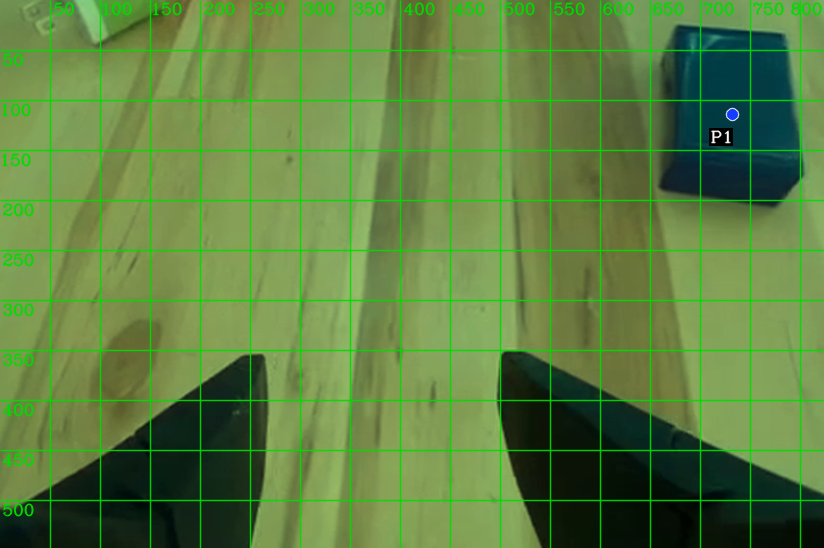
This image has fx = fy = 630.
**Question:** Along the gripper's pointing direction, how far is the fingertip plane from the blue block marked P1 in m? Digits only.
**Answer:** 0.096

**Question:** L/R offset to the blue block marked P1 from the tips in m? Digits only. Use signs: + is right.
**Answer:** 0.109

